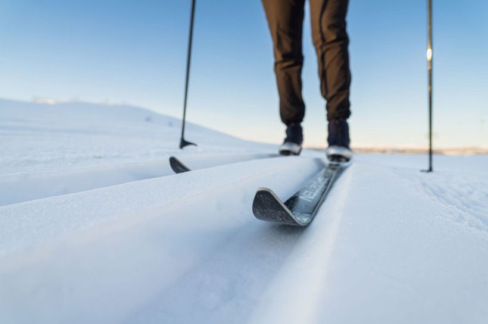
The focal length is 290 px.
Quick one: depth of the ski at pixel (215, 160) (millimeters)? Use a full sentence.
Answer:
Seen from the camera, the ski at pixel (215, 160) lies at a depth of 1014 mm.
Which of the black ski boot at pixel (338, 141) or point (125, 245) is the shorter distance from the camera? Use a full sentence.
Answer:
Out of the black ski boot at pixel (338, 141) and point (125, 245), closest to the camera is point (125, 245).
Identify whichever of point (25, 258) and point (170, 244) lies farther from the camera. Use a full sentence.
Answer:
Given point (25, 258) and point (170, 244), the farther one from the lens is point (170, 244).
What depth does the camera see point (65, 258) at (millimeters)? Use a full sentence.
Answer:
Relative to the camera, point (65, 258) sits at a depth of 327 mm.
